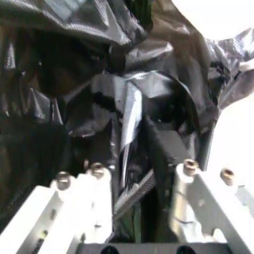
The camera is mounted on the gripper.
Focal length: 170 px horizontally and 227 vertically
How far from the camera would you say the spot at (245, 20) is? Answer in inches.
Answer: Roughly 8.3 inches.
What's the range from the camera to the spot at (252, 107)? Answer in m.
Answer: Roughly 0.231 meters.
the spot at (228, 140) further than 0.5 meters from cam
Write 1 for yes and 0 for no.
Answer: 0
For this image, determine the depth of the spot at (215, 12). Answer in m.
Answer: Roughly 0.213 meters.
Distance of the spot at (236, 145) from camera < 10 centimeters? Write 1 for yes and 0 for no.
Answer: 0
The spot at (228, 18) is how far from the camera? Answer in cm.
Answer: Roughly 21.3 centimeters.
